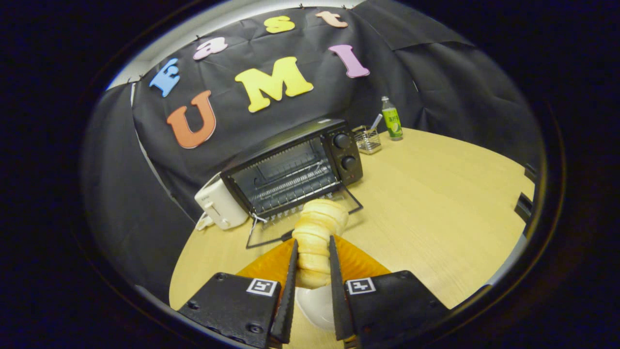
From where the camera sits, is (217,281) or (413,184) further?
(413,184)

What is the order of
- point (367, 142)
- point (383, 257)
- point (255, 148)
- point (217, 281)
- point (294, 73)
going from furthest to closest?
point (294, 73) > point (367, 142) > point (255, 148) > point (383, 257) > point (217, 281)

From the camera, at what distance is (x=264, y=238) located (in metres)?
0.353

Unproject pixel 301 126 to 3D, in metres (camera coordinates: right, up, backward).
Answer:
(-0.040, 0.197, -0.474)

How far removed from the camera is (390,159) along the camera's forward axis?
1.498ft

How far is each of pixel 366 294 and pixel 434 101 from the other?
1.166 m

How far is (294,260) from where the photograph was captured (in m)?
0.104

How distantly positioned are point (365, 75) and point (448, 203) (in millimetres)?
861

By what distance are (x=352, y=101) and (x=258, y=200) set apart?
0.726 m

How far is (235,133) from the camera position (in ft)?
2.231

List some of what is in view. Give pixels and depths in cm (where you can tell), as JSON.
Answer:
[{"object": "orange plate", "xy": [363, 264], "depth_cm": 8.9}, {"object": "white pop-up toaster", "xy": [220, 203], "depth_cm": 40.0}, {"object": "black toaster oven", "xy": [295, 167]}, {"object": "wooden table", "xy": [436, 203], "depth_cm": 24.3}, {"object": "green bottle", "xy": [391, 118], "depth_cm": 50.9}, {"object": "wire basket", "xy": [366, 138]}]

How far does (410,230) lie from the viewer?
8.81 inches

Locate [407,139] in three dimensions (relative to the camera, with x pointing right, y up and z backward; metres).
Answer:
(0.374, 0.190, -0.539)

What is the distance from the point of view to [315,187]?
409 mm

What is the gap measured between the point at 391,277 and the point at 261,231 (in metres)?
0.376

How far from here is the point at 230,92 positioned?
0.604m

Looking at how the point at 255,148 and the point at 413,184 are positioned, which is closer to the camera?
the point at 413,184

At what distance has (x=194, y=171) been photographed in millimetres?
698
